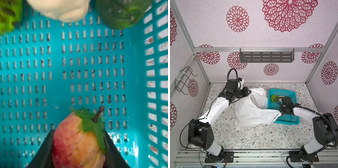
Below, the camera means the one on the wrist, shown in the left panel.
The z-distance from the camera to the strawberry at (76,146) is three inches.
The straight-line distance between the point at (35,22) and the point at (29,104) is four inches.
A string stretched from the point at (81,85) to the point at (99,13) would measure three inches.
